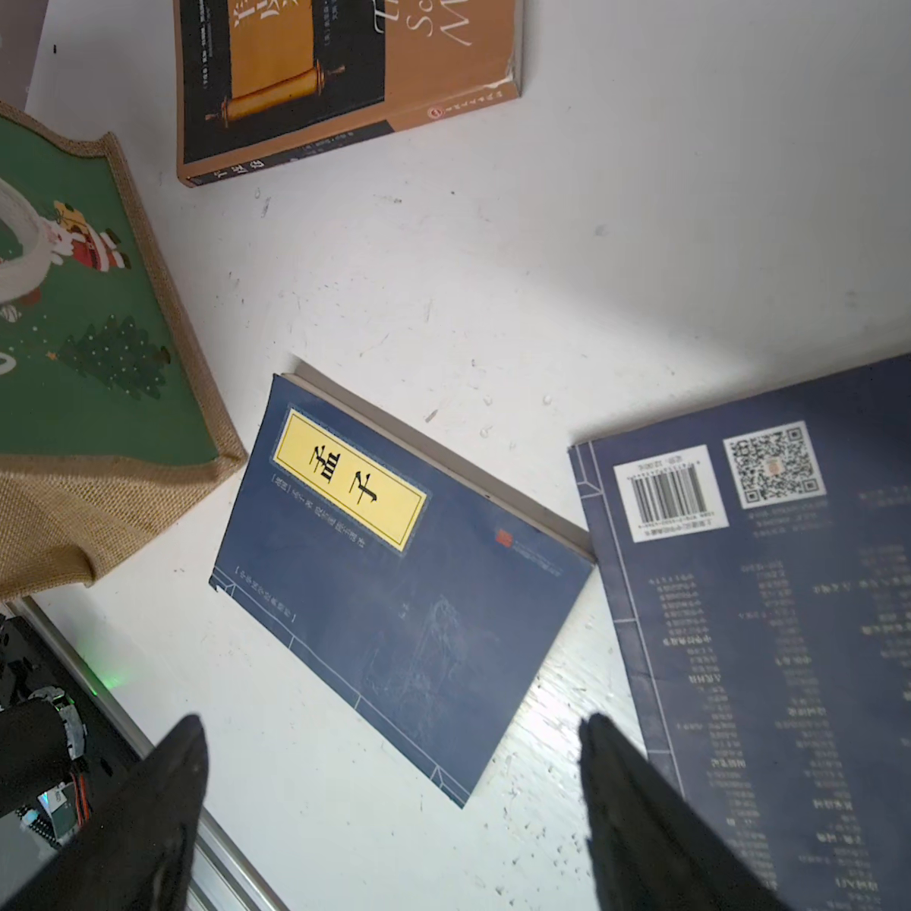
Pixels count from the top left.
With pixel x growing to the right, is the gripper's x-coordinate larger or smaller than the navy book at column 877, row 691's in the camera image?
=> smaller
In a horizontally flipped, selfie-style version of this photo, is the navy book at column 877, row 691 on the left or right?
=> left
